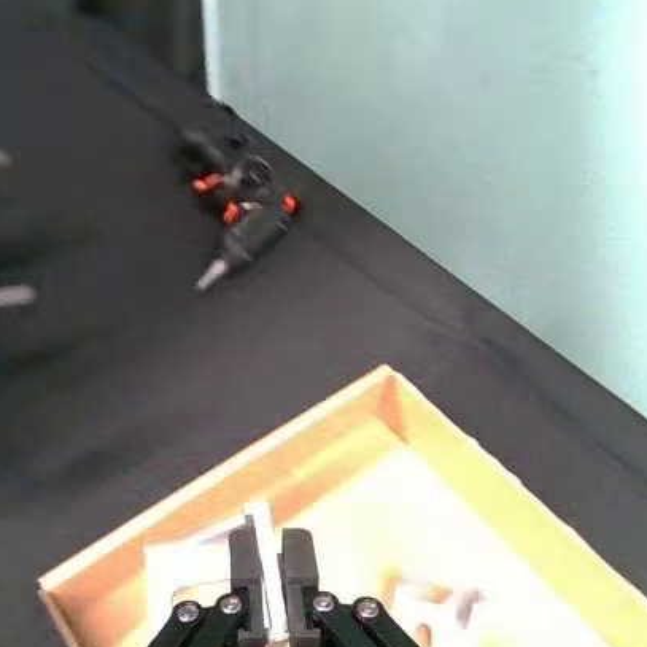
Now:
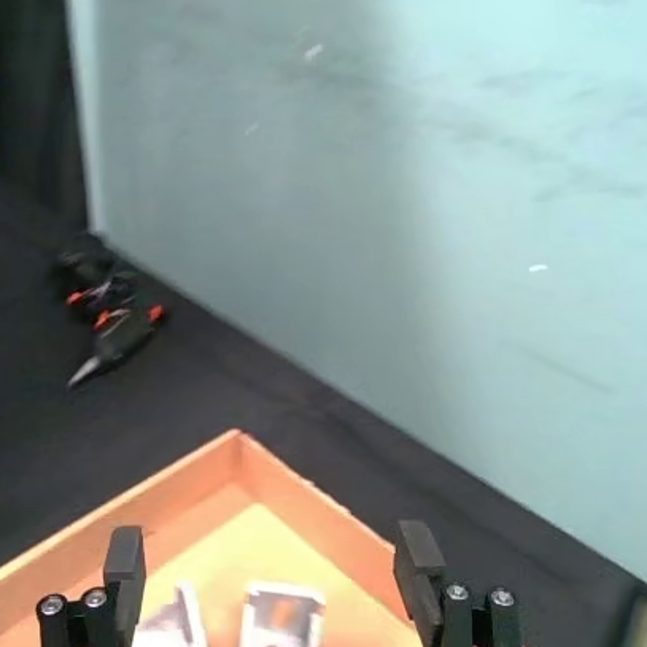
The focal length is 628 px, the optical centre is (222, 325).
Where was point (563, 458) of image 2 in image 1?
out of view
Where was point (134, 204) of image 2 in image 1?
[255, 48]
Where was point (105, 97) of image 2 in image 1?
out of view
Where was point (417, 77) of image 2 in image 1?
out of view
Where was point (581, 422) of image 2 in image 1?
out of view
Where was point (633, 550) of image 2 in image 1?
out of view
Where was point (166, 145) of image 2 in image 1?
out of view
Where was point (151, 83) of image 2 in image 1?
out of view
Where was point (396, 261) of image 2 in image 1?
[575, 134]
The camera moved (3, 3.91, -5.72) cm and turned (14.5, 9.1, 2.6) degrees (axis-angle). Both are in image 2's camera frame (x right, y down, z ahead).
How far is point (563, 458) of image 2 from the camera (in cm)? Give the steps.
In image 1: out of view, so can't triangulate
Depth by eye: about 66.1 cm
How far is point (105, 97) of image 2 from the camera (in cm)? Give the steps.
In image 1: out of view, so can't triangulate
Depth by eye: about 103.3 cm
